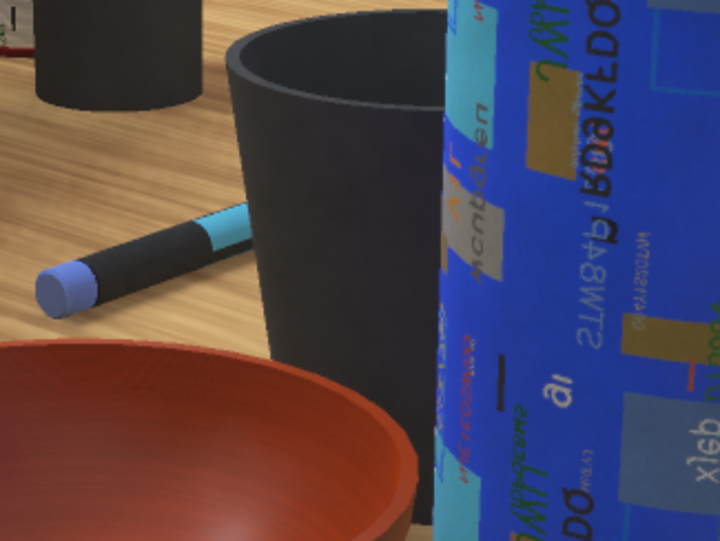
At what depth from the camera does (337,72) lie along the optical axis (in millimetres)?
561

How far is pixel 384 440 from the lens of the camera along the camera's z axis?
0.452 metres

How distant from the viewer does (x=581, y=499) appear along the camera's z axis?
0.347 meters

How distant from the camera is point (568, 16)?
32.8 centimetres

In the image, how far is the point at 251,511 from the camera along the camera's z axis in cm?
48.0

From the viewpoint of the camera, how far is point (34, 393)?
19.40 inches

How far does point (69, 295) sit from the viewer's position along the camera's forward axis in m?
0.639
